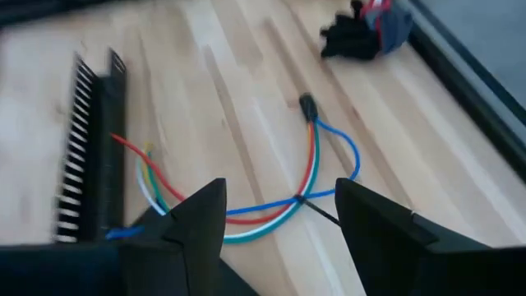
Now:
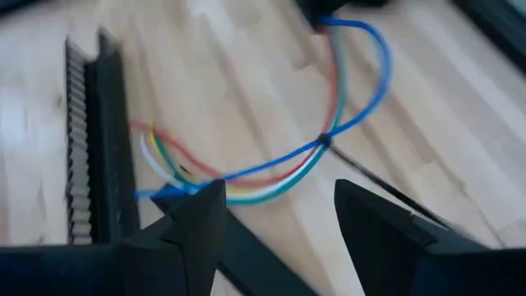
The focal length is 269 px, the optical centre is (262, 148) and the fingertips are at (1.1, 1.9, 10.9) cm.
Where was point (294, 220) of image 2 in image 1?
[275, 257]
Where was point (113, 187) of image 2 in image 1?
[103, 201]
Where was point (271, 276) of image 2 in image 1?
out of view
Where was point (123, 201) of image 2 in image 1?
[111, 219]
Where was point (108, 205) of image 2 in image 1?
[97, 218]
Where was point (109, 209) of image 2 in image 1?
[98, 222]
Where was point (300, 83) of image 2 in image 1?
[289, 125]
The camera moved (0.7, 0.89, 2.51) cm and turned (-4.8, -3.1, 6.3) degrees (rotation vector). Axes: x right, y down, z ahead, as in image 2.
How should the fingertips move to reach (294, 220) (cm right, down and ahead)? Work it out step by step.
Same point in image 1: (275, 257)
Lens distortion: small
Corrected for the turn = (275, 257) rotated by (4.8, 3.1, -6.3) degrees = (299, 229)
Parallax in y = 229 - 220 = 9 px, too small to triangulate
Depth by eye ~ 28.3 cm
Right of the camera = (x - centre x) * depth / focal length = (294 - 262) * 28.3 / 269 = 3.4 cm
Down from the camera = (y - centre y) * depth / focal length = (220 - 148) * 28.3 / 269 = 7.6 cm
Offset = (right, down, depth) - fingertips = (3.4, 7.6, 28.3) - (1.1, 1.9, 10.9) = (2.3, 5.7, 17.4) cm
If I closed now, would that point be between the fingertips? no
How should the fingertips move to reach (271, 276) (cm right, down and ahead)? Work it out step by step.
Same point in image 1: out of view, so can't triangulate
Depth by eye ~ 26.8 cm
Right of the camera ~ 1.0 cm
Down from the camera ~ 12.9 cm
Offset = (right, down, depth) - fingertips = (1.0, 12.9, 26.8) - (1.1, 1.9, 10.9) = (-0.1, 11.0, 15.9) cm
If I closed now, would that point be between the fingertips? no
